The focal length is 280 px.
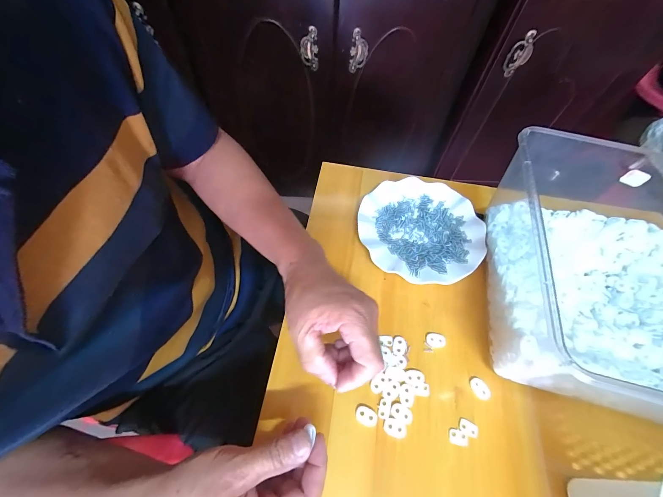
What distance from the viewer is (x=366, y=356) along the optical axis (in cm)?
22.3

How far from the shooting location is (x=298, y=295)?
25.7cm

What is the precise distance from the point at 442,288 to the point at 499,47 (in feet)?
1.968

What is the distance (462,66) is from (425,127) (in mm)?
166

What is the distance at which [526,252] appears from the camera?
35.8 centimetres

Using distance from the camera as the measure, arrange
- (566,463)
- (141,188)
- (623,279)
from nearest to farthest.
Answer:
1. (141,188)
2. (566,463)
3. (623,279)

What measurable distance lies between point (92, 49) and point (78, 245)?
128mm

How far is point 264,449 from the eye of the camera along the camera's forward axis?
8.73 inches

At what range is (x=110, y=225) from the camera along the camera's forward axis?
215 mm

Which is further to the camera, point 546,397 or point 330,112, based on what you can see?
point 330,112

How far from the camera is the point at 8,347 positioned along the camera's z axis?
17.3cm

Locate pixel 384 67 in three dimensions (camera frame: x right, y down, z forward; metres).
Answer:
(0.133, -0.454, 0.706)

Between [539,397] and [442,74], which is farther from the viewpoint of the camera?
[442,74]

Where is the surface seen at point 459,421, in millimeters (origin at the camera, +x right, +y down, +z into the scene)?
(139, 188, 304)

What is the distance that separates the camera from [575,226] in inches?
16.04

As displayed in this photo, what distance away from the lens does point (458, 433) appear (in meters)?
0.297

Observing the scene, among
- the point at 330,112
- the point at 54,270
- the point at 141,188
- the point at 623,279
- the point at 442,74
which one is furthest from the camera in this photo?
the point at 330,112

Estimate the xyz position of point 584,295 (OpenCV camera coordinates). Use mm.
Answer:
(316, 58, 352)

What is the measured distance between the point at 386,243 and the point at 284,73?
562 mm

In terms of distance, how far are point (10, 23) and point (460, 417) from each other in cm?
45.9

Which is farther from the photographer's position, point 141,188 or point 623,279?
point 623,279

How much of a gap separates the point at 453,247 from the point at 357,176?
7.51 inches

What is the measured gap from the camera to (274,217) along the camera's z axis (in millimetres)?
306
